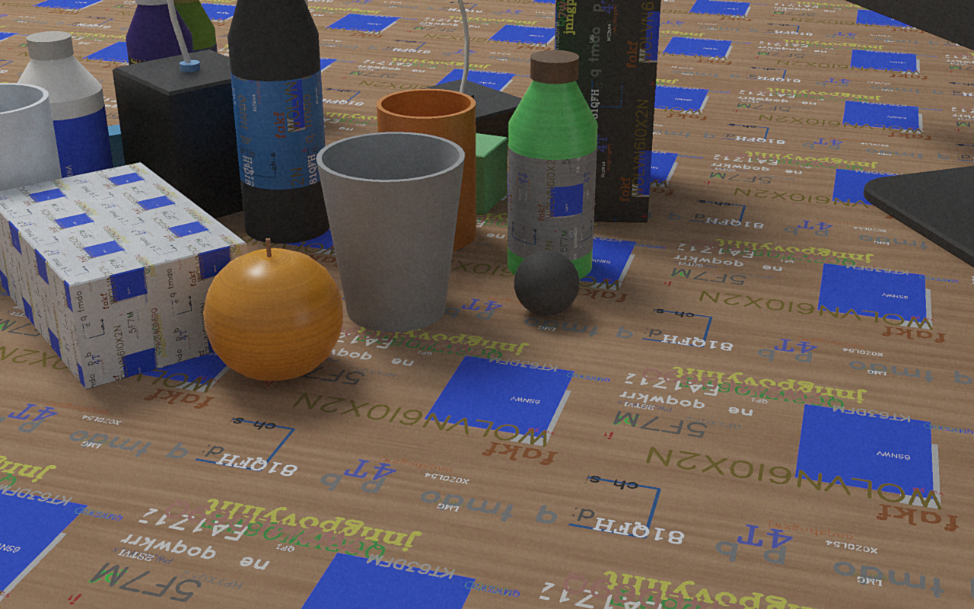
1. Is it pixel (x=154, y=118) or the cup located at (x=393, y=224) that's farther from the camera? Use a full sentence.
Of pixel (x=154, y=118) and the cup located at (x=393, y=224), the more remote from the camera is pixel (x=154, y=118).
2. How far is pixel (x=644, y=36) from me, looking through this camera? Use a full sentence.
In this image, the depth of pixel (x=644, y=36) is roughly 84.2 centimeters.
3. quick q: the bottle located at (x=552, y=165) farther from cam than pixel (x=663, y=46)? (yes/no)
no
